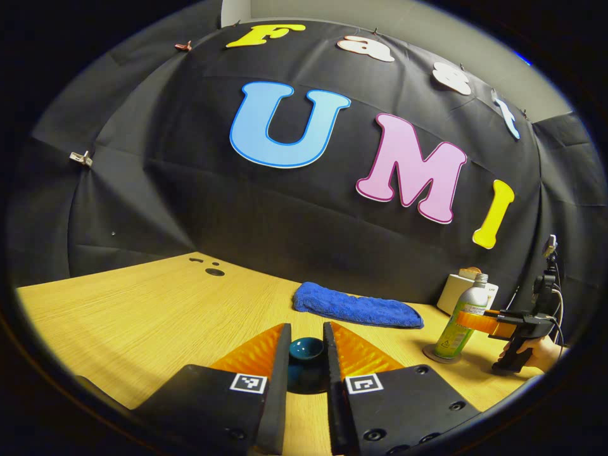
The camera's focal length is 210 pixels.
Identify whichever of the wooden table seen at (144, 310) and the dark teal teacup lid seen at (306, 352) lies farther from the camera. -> It would be the wooden table.
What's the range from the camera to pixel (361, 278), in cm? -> Roughly 58.1 cm.
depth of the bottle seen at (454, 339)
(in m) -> The bottle seen at (454, 339) sits about 0.217 m away.
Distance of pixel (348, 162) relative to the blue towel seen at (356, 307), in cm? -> roughly 42.4 cm
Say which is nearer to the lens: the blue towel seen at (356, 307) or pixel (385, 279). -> The blue towel seen at (356, 307) is closest.
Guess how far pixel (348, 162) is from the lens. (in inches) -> Around 20.6 in.
